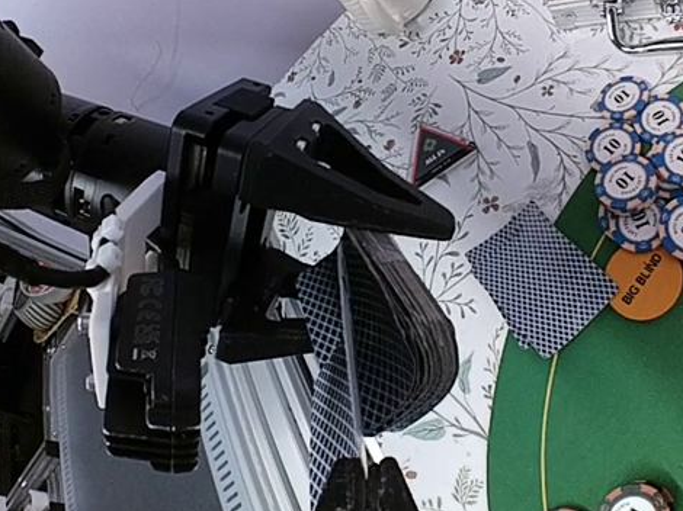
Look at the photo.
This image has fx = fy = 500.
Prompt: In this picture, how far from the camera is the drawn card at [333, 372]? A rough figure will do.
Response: about 6 inches

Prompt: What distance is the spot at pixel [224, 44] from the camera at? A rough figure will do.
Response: about 24 inches

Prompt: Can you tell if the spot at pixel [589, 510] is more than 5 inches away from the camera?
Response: yes

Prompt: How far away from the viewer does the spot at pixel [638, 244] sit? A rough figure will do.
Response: about 10 inches

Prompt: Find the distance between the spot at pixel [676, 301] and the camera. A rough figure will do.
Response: about 9 inches

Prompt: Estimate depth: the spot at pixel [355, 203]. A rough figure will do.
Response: about 6 inches

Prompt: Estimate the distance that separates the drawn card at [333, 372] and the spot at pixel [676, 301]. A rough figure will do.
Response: about 8 inches

